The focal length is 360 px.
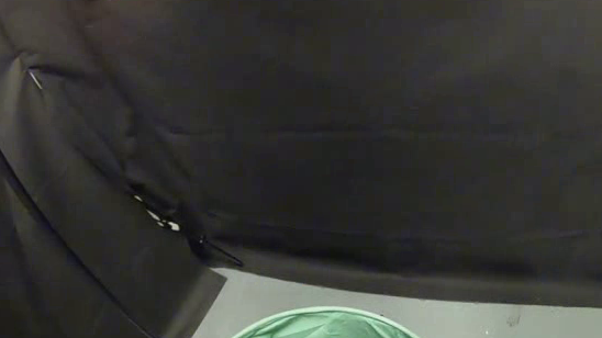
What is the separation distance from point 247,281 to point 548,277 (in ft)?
2.93

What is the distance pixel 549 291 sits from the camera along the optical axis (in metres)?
0.72

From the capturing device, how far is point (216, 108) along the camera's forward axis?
2.322 ft

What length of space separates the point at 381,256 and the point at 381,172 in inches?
12.09

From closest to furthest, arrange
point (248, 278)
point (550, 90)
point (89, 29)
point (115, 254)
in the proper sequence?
point (550, 90) < point (89, 29) < point (115, 254) < point (248, 278)

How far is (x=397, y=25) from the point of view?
0.52 m

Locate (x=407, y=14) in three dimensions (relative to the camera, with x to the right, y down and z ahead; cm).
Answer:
(16.1, -29.3, 50.3)

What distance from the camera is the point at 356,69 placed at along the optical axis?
0.59m

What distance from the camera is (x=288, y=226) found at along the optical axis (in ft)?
2.93

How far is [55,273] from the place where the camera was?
1.825 feet

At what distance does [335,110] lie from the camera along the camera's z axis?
0.65 metres

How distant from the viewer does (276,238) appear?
93.5 centimetres

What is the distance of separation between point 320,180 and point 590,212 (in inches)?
25.72

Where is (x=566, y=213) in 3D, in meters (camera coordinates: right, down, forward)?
(0.610, 0.088, 0.637)

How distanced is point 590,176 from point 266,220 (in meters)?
0.79

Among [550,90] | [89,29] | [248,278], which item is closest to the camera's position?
[550,90]

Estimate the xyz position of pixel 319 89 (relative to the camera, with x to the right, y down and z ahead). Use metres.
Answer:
(0.031, -0.167, 0.630)

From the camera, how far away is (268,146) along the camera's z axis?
741 mm

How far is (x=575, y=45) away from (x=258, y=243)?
94.0cm

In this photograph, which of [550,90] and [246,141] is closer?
[550,90]

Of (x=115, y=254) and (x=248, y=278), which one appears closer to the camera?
(x=115, y=254)

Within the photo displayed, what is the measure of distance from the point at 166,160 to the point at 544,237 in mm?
967
